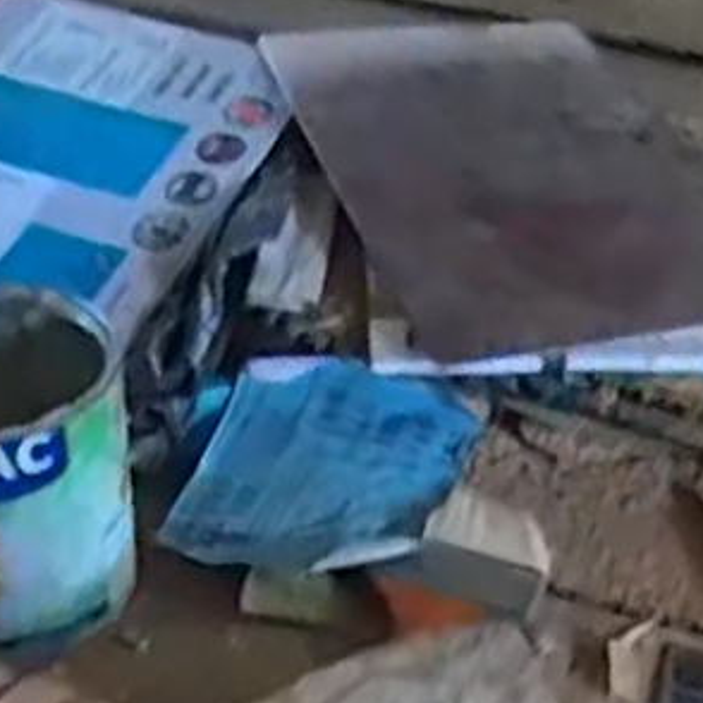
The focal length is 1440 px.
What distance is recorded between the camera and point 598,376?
63.2 cm

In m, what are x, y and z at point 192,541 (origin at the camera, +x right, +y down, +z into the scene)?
(-0.068, 0.081, 0.615)

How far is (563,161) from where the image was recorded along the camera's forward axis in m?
0.727

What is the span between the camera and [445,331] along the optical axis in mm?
640

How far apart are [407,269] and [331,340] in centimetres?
5.5

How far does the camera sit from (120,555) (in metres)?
0.573

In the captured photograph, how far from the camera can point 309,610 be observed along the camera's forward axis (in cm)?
57.9

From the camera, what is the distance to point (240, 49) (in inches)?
32.34

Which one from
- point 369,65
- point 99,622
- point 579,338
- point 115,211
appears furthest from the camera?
point 369,65

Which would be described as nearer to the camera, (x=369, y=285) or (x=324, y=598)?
(x=324, y=598)

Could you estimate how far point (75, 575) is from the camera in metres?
0.558

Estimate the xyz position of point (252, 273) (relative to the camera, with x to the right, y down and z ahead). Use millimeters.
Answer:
(-46, -36, 678)

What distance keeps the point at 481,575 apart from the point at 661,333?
14.6cm

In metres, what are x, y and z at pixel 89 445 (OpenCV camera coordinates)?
(-0.096, 0.035, 0.533)

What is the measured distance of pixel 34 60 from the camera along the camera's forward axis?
2.678 feet

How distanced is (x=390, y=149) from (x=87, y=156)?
0.158m

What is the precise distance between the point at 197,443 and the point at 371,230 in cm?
13.5

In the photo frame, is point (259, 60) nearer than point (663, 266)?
No

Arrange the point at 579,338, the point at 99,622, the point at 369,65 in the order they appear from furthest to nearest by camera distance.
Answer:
the point at 369,65, the point at 579,338, the point at 99,622

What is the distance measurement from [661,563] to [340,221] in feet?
0.750

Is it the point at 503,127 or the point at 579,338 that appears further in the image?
the point at 503,127

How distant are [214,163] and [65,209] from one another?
0.259 ft

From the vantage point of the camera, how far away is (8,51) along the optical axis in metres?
0.821
